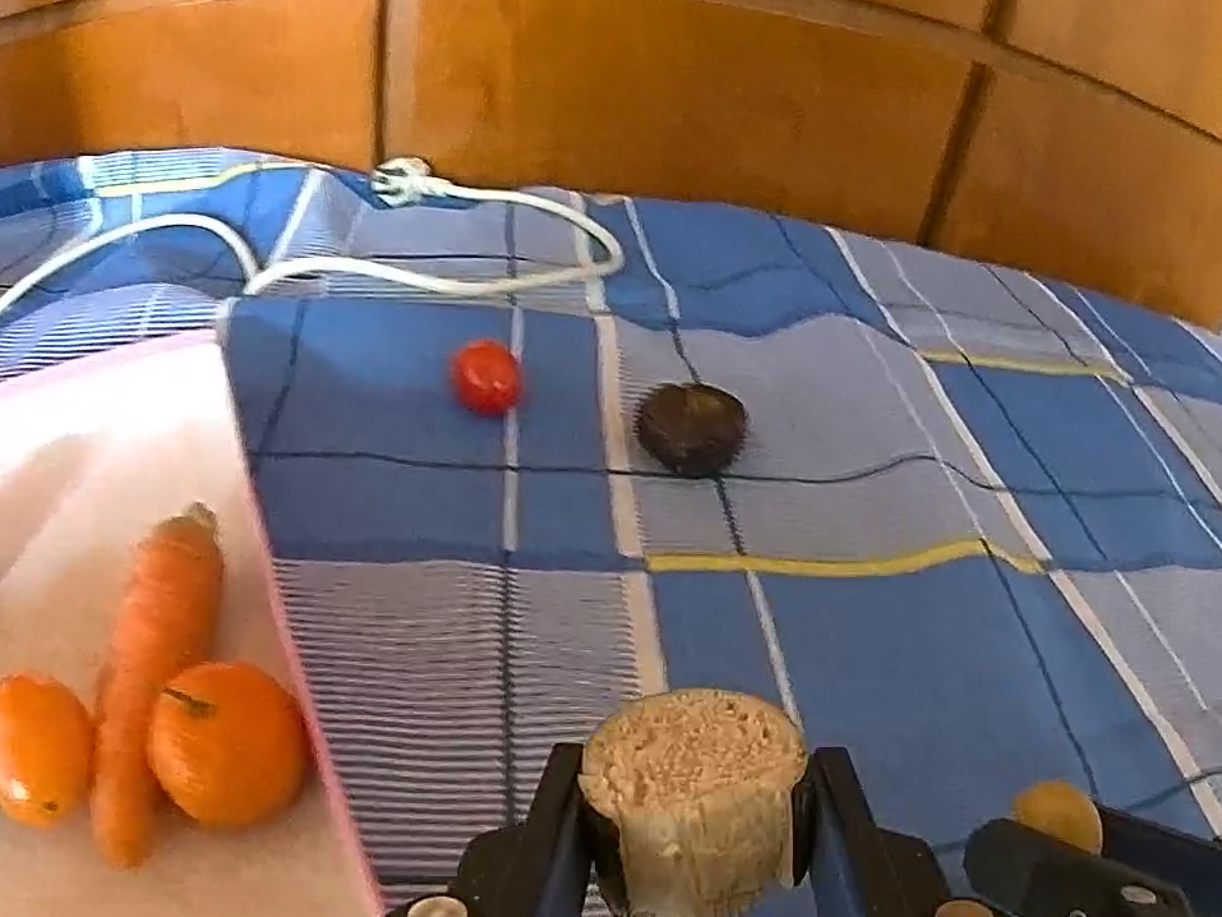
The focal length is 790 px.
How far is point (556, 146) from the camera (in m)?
0.44
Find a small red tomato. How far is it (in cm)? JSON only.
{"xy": [485, 371], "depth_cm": 28.2}
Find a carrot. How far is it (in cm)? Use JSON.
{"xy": [166, 618], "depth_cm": 16.5}
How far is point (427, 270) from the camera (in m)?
0.34
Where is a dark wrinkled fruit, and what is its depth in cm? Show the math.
Pixel: (691, 428)
Opposite edges: (636, 429), (746, 429)
Apparent size = 746 - 636 = 110 px
True size: about 4.0 cm
Distance = focal length * true size / apparent size = 790 * 4.0 / 110 = 28.7 cm
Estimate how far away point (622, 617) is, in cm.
23.4
